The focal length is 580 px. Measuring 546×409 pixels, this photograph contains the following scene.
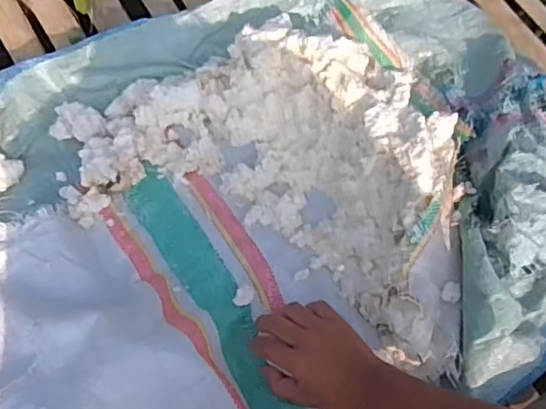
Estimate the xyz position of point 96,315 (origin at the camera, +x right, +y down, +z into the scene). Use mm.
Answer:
(-193, 123, 628)

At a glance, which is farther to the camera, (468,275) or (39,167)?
(39,167)

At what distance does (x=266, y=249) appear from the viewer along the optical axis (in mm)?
717

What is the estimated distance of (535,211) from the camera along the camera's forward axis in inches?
24.63

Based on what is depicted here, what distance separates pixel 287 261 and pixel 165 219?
166 millimetres

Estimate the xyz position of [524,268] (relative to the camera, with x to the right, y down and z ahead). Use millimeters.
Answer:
(274, 72, 626)

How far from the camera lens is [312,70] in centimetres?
74.7

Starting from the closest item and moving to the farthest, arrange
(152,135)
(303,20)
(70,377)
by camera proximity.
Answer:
(70,377) < (152,135) < (303,20)

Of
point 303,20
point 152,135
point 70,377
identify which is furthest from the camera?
point 303,20

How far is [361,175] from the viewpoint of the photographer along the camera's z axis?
0.706 meters

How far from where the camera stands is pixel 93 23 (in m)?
0.888

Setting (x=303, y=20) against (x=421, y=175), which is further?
(x=303, y=20)

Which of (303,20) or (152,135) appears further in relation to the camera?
(303,20)

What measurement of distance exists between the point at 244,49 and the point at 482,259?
0.396 meters

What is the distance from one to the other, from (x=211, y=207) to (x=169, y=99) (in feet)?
0.496

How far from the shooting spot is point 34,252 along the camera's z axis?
0.693m

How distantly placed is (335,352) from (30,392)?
1.090 ft

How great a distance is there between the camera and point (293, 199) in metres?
0.726

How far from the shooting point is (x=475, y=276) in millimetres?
626

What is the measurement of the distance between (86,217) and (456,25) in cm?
55.4

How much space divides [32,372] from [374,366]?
0.371 meters

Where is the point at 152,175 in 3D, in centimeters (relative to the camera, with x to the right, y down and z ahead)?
(-15.4, -3.4, 76.3)

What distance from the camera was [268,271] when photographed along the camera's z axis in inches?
27.60
